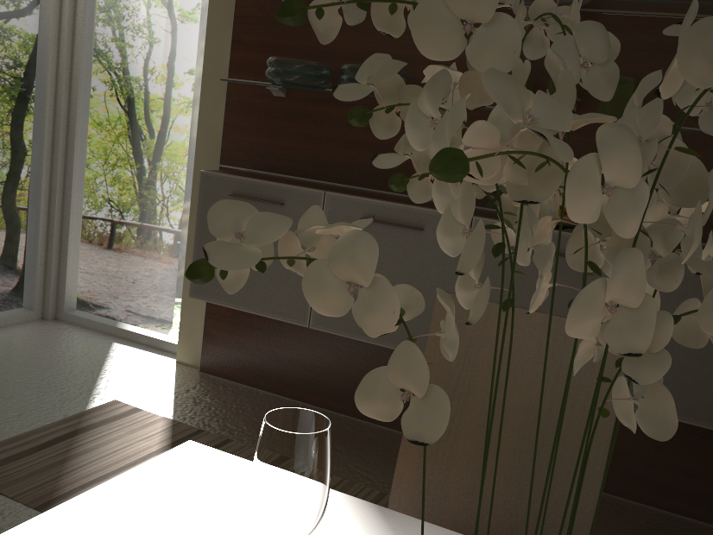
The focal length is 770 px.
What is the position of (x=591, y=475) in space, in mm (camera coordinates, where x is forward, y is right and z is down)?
(1281, 393, 347)

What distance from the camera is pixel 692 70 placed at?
0.82 ft

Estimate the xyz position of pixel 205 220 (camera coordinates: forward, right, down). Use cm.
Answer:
(332, -66, -20)

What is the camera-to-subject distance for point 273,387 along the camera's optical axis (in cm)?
367

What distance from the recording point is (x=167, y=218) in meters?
4.03

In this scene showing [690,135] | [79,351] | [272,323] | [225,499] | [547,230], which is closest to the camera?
[547,230]

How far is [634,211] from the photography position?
1.01 ft

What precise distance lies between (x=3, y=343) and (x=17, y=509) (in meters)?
1.71

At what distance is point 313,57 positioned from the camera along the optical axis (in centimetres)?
339

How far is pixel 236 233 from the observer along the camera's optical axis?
0.36 m

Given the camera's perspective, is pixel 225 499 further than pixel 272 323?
No

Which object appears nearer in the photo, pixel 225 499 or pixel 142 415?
pixel 225 499

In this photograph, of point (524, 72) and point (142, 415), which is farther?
point (142, 415)

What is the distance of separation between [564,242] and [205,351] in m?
1.94

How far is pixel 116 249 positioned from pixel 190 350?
763 mm

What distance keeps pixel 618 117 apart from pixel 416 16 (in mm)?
2572

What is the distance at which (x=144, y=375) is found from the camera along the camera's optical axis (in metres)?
3.70

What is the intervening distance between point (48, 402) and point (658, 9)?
9.29ft

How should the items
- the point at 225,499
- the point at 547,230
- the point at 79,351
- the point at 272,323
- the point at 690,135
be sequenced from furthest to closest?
the point at 79,351 > the point at 272,323 > the point at 690,135 > the point at 225,499 > the point at 547,230

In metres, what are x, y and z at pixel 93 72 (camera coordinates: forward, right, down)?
(4.14, -1.43, -1.06)

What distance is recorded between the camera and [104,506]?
3.17 ft

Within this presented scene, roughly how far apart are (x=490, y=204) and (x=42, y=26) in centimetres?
424

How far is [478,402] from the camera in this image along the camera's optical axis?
1.38m
